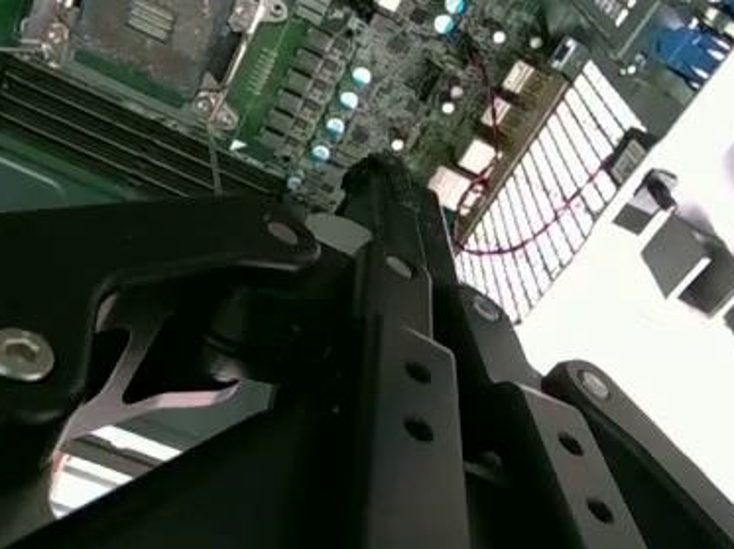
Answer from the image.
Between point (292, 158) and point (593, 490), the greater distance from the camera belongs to point (292, 158).
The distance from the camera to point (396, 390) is 90 millimetres.
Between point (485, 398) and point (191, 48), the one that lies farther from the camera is point (191, 48).
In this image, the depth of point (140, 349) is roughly 101 millimetres.
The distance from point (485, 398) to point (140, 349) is 47 millimetres.
